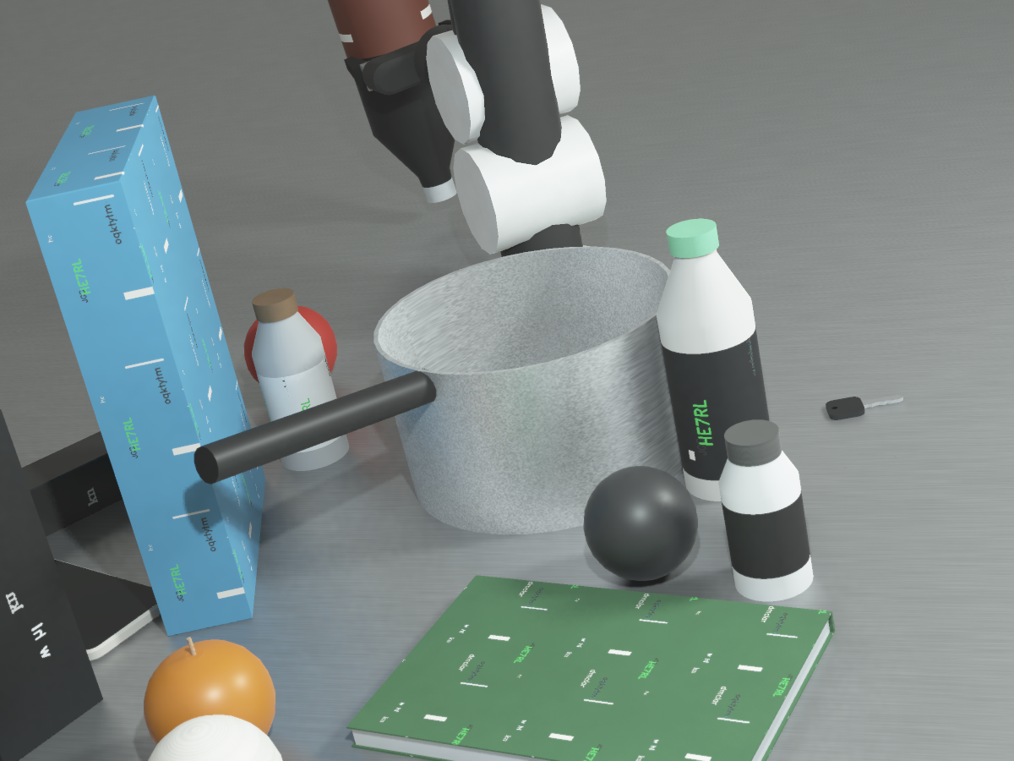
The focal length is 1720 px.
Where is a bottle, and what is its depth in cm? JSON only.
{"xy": [707, 353], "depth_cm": 103.0}
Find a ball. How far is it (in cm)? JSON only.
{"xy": [640, 523], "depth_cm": 96.9}
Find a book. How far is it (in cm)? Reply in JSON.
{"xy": [595, 677], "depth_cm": 90.5}
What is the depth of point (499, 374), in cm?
103.4
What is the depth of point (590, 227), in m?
1.573
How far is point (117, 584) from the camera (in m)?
1.113
